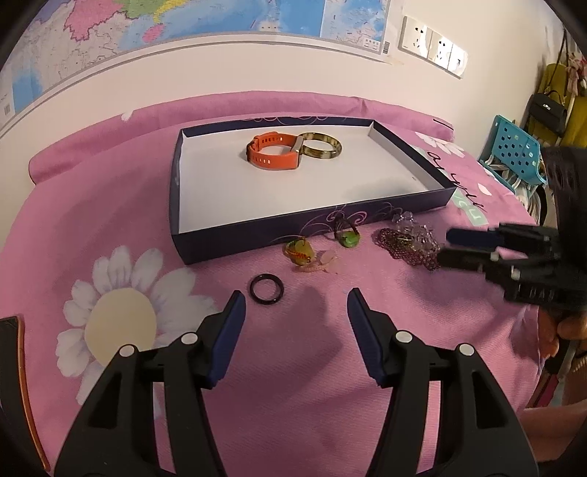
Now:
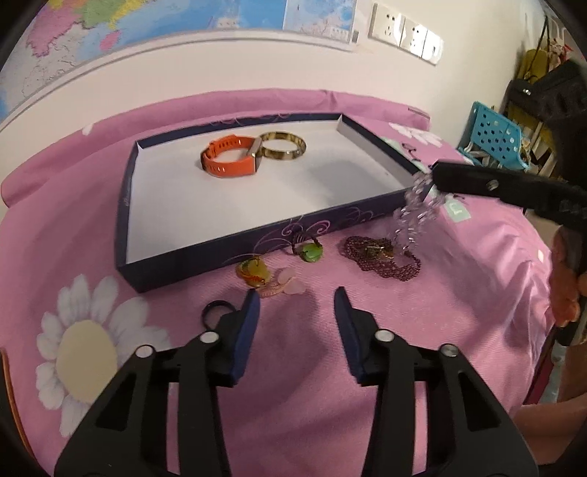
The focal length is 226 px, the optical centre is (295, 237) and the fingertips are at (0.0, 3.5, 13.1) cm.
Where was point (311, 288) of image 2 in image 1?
[348, 269]
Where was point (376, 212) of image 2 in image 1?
[405, 209]
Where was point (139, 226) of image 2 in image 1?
[188, 205]
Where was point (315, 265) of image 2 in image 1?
[353, 250]
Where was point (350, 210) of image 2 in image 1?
[384, 204]
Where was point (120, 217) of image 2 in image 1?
[172, 193]
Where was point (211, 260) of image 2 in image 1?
[260, 238]
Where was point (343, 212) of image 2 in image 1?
[377, 206]
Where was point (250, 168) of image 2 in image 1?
[293, 163]
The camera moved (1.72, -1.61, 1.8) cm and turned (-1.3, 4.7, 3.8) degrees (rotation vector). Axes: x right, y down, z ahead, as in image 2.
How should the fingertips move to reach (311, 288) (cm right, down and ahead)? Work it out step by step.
In image 1: (348, 269)
Lens distortion: small
Corrected for the turn = (348, 269) rotated by (1.3, -4.7, -3.8) degrees = (330, 260)
Shift in y = 260 - 288 = -28 px
Pixels from centre = 260 - 237 = 23 px
Depth = (focal length * move down - pixels from centre * move ahead) / shift = (226 * (-1.61) - 23 * 1.8) / (-28) = (-363.86 - 41.4) / (-28) = -405.26 / (-28) = 14.5 cm
Right of the camera = (x - centre x) * depth / focal length = (311 - 295) * 14.5 / 226 = 1.0 cm
Down from the camera = (y - centre y) * depth / focal length = (288 - 237) * 14.5 / 226 = 3.3 cm
Offset = (right, down, depth) - fingertips = (1.0, 3.3, 14.5) - (0.0, 3.5, 13.1) = (1.0, -0.2, 1.4) cm
Would closing now pinch that exact spot? maybe
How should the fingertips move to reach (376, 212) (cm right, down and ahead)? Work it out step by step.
In image 1: (405, 209)
Lens distortion: too large to triangulate
Depth by eye: about 18.9 cm
Right of the camera: about 7.1 cm
Down from the camera: about -2.2 cm
Offset = (right, down, depth) - fingertips = (7.1, -2.2, 18.9) - (0.0, 3.5, 13.1) = (7.1, -5.7, 5.8) cm
Would closing now pinch that exact spot? no
